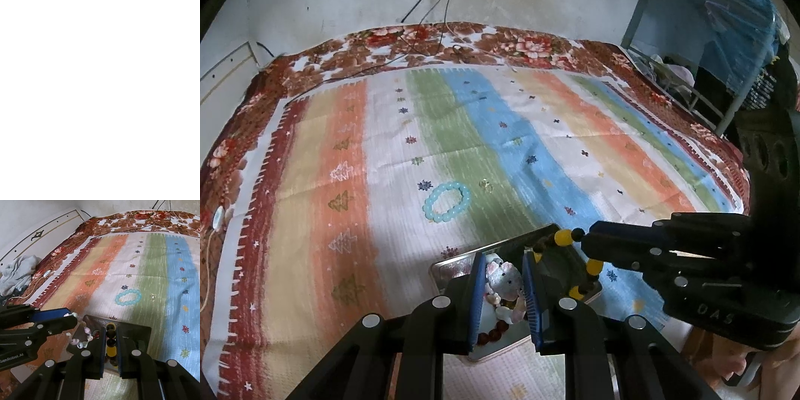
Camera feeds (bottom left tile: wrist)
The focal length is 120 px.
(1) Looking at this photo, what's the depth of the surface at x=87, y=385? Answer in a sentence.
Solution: The depth is 205 mm.
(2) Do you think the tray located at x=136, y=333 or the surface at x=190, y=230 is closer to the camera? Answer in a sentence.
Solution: The tray located at x=136, y=333 is closest.
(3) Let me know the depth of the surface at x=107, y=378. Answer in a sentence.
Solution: Its depth is about 205 mm.
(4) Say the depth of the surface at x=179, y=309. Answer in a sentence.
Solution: It's about 248 mm away.
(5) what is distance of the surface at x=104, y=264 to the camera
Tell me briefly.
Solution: Estimated at 478 mm.
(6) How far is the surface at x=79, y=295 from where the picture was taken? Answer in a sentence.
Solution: I'd estimate 399 mm.
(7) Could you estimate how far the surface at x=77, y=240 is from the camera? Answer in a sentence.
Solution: It's 813 mm away.
